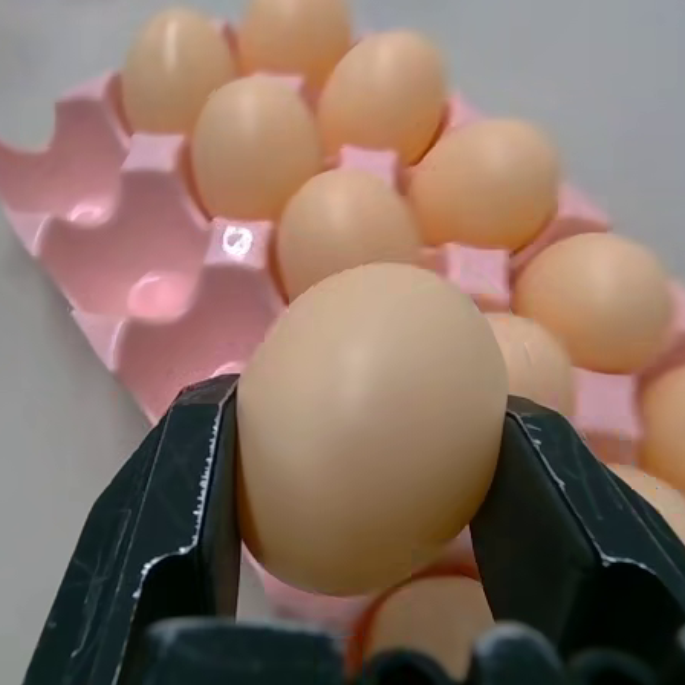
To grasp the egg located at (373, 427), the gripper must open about 0.034 m.
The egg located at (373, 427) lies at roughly 0.072 m from the camera.
